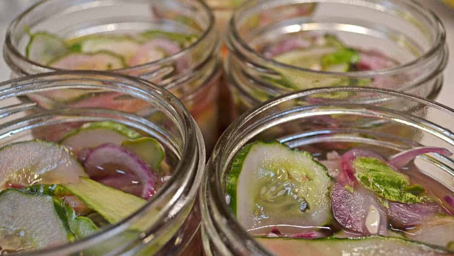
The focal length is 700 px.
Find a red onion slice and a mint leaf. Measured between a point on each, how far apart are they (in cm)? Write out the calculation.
Red onion slice: at (120, 169), depth ~ 22.8 cm
Mint leaf: at (387, 181), depth ~ 21.6 cm
Difference across the image ~ 8.4 cm
Depth difference = 22.8 - 21.6 = 1.2 cm
Distance = sqrt(difference across the image**2 + depth difference**2) = sqrt(8.4**2 + 1.2**2) = 8.5 cm
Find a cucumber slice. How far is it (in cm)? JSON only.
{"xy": [278, 187], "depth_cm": 20.9}
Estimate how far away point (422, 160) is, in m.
0.23
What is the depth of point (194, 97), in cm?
27.6
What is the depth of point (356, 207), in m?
0.21
